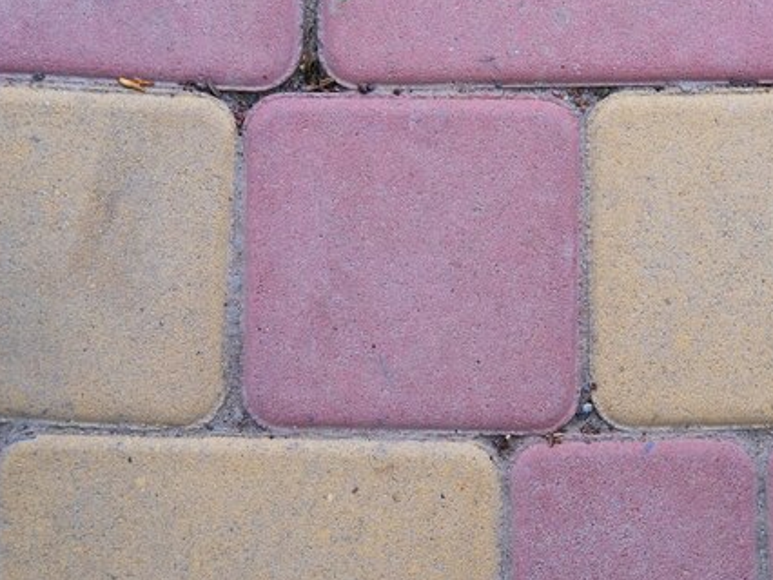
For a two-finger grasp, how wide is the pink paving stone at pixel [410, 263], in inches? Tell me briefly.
5.5 inches

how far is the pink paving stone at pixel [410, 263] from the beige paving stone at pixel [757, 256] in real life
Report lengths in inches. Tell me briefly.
approx 4.7 inches

